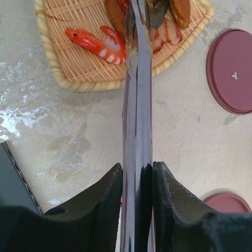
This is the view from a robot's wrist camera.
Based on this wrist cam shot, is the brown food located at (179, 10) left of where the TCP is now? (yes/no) no
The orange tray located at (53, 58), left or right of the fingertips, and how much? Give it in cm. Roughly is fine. left 9 cm
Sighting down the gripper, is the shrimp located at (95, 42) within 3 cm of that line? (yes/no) no
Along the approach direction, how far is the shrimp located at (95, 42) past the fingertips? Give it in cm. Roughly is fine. 16 cm
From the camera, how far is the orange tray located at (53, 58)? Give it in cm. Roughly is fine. 22 cm
